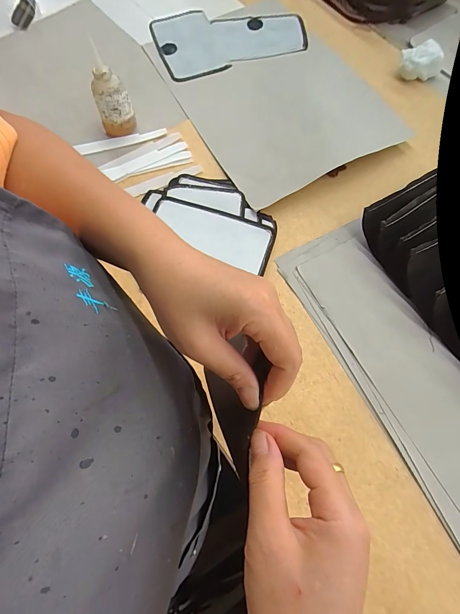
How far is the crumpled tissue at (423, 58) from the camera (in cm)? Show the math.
Opposite edges: (400, 60), (443, 60)
Actual size ≈ 8.9 cm
Apparent size = 443 - 400 = 43 px
Focal length ≈ 320 px
Distance from the camera = focal length × actual size / apparent size = 320 × 8.9 / 43 = 66.2 cm
